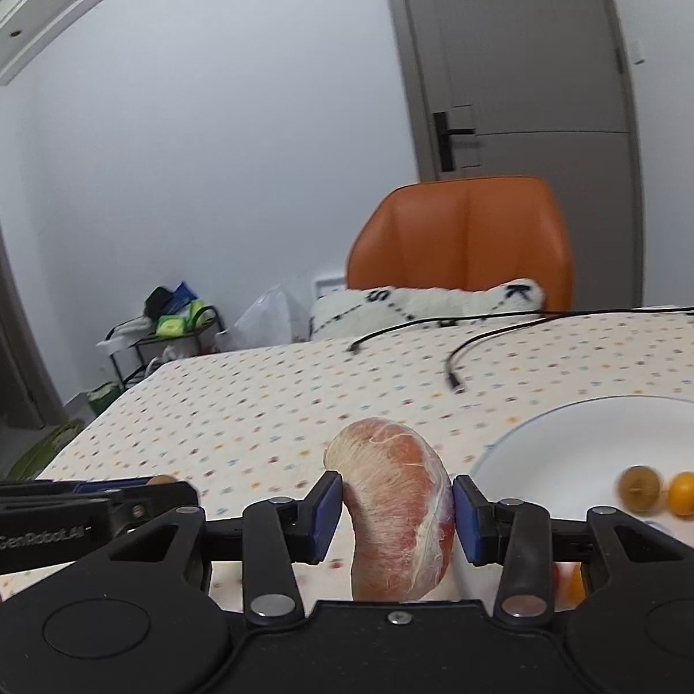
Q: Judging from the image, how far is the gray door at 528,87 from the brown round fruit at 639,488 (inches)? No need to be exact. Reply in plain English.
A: Taking depth into account, the gray door at 528,87 and the brown round fruit at 639,488 are 63 inches apart.
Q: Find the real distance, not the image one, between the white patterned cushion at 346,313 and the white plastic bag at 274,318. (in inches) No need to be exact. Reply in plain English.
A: The straight-line distance between the white patterned cushion at 346,313 and the white plastic bag at 274,318 is 34 inches.
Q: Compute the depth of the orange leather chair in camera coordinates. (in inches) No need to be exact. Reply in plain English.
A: The orange leather chair sits 32 inches from the camera.
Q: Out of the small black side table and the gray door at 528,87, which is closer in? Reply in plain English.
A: Between the small black side table and the gray door at 528,87, the one more in the foreground is the gray door.
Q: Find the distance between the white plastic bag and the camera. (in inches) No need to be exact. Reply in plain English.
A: Measured from the camera, the white plastic bag is 63 inches away.
